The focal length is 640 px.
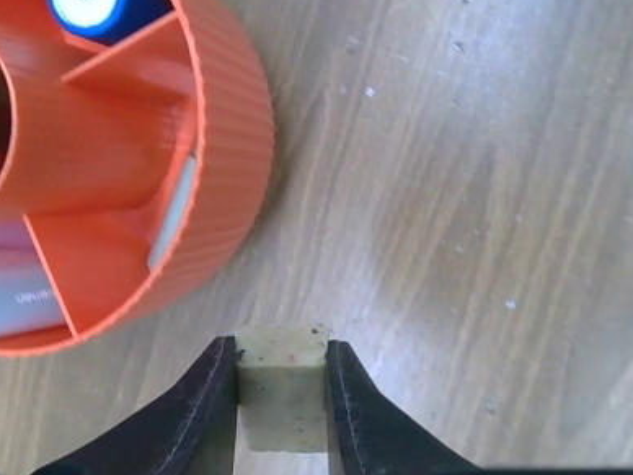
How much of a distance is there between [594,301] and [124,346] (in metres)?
0.21

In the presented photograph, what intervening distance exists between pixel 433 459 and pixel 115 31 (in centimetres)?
16.8

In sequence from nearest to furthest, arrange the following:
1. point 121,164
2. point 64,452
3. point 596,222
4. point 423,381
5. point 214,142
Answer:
point 214,142 → point 121,164 → point 596,222 → point 423,381 → point 64,452

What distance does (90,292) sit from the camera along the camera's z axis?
21.2 cm

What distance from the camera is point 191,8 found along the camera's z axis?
191 millimetres

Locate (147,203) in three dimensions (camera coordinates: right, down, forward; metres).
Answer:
(-0.070, -0.014, 0.264)

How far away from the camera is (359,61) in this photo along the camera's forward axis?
26.6cm

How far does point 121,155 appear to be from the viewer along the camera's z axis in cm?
22.7

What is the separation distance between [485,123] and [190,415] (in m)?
0.20

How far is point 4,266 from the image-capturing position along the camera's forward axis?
22.1cm

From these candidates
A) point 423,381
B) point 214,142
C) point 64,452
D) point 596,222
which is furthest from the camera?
point 64,452

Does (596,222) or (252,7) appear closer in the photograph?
(596,222)

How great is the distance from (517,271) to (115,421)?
0.20 metres

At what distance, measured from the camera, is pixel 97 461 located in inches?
3.04

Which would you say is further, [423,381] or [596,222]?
[423,381]

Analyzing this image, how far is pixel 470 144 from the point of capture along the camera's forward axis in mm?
258

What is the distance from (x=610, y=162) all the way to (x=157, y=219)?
180 mm

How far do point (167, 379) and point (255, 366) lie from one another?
17.7 cm

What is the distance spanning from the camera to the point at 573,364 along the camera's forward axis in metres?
0.26

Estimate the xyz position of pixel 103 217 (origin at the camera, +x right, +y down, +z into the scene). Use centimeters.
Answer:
(-8.0, -0.7, 23.9)

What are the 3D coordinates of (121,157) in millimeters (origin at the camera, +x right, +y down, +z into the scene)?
(-69, -28, 227)

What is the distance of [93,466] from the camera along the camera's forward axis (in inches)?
2.94
